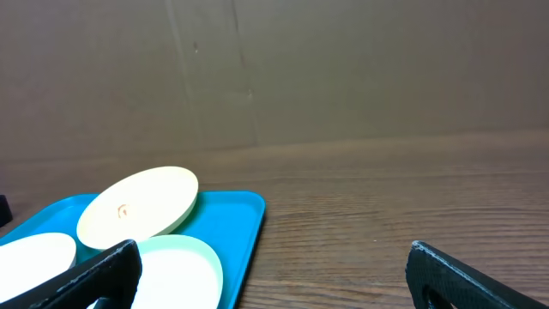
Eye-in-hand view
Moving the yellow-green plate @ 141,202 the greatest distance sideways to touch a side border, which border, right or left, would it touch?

right

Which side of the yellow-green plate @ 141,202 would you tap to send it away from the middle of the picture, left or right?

right

